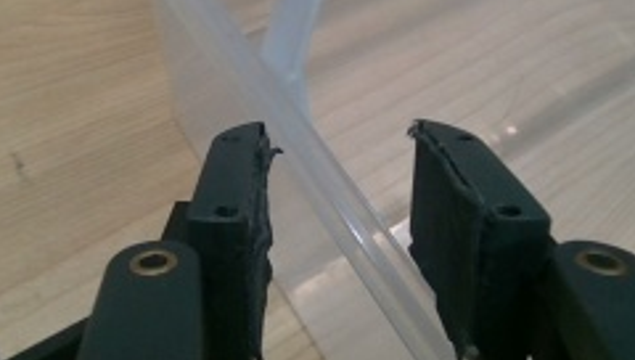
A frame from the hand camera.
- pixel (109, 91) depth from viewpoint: 22.2 cm
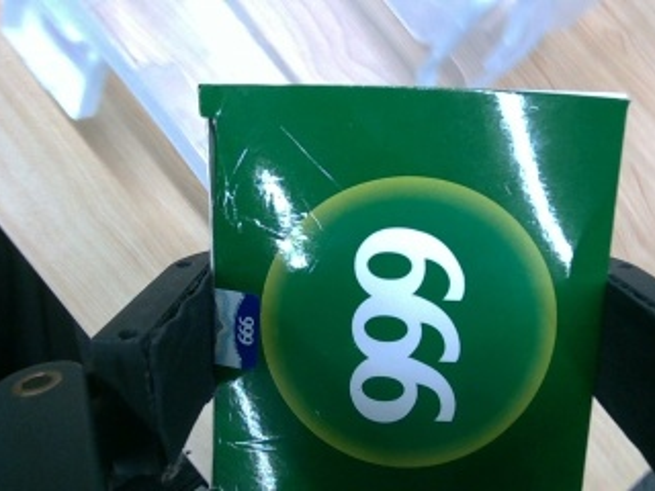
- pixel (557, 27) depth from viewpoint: 31.0 cm
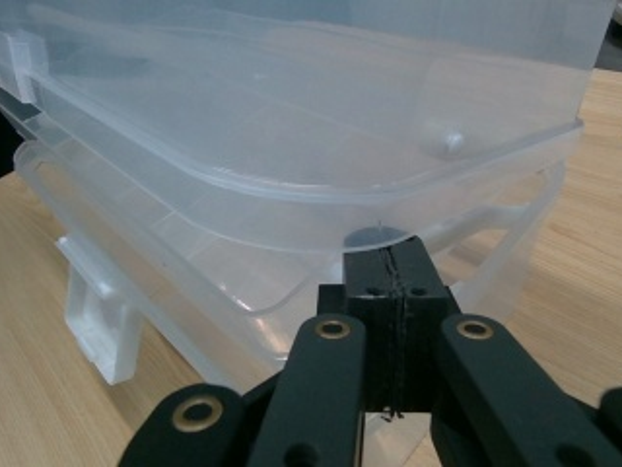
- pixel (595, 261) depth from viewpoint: 26.2 cm
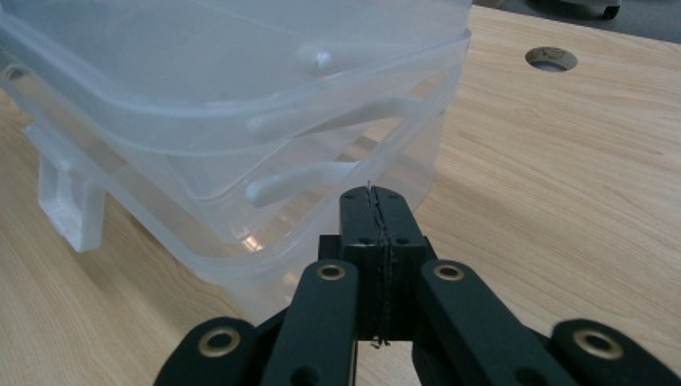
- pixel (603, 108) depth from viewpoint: 31.0 cm
